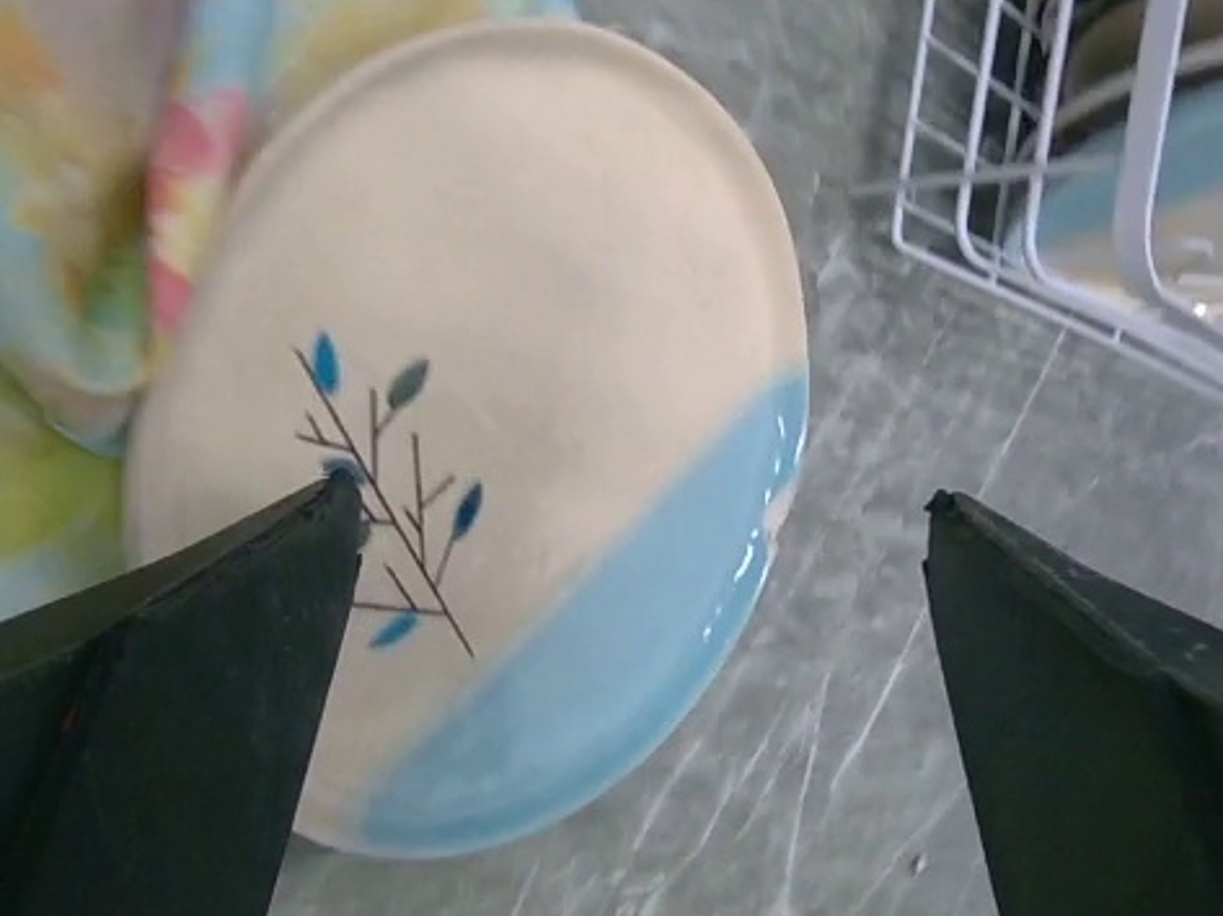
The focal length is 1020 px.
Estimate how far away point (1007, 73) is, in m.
0.420
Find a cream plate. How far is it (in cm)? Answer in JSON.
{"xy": [497, 291], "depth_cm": 24.4}
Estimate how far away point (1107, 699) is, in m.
0.085
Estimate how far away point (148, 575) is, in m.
0.104
